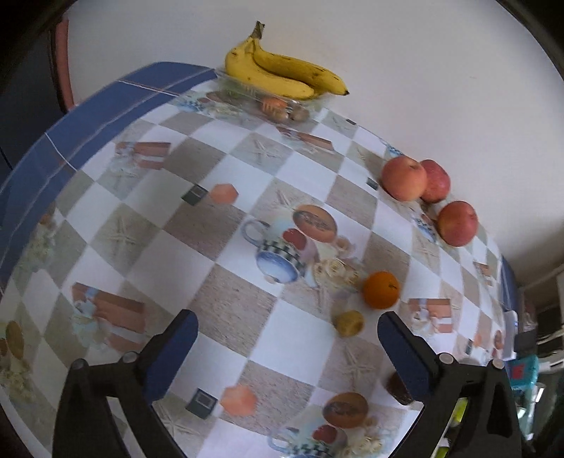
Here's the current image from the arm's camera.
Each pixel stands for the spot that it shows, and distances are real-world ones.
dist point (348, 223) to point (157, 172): 23.5 cm
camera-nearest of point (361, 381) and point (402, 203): Point (361, 381)
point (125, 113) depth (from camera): 23.8 cm
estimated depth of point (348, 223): 24.6 cm
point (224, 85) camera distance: 28.0 cm
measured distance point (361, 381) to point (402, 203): 26.2 cm
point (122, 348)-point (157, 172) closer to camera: Point (122, 348)
